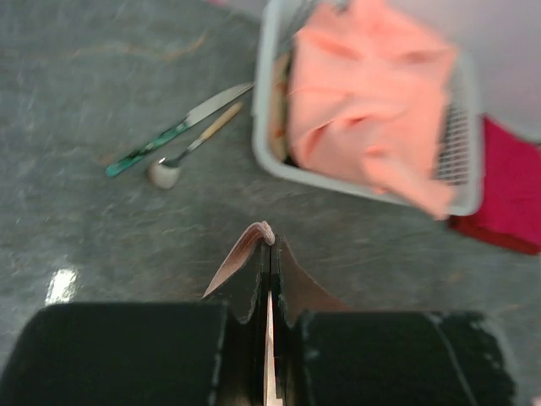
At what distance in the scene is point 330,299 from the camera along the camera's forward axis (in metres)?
0.082

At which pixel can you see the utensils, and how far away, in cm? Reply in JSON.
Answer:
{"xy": [179, 128], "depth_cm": 42.0}

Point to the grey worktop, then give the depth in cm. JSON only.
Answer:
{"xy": [102, 76], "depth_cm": 39.7}

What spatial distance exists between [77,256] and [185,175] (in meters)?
0.151

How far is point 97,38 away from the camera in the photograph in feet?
1.318

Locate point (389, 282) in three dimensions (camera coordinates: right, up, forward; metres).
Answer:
(0.178, -0.122, 0.517)

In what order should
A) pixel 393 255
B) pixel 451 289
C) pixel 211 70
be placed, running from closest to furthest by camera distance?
pixel 211 70
pixel 393 255
pixel 451 289

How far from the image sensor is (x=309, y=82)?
38.6cm

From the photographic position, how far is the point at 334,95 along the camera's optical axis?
39.7cm

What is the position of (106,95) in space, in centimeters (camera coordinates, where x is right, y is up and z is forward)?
(-20.3, 13.2, 39.6)

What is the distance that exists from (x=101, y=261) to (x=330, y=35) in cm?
38.3

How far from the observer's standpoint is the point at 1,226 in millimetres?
336

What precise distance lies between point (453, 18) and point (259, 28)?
0.276 m

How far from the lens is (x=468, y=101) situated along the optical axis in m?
0.503

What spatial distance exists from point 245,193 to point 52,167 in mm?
224

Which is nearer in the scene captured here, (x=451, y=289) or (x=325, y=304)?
(x=325, y=304)

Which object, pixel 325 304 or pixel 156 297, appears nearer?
pixel 325 304

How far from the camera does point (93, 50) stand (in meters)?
0.397

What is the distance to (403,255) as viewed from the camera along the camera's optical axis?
0.536 metres
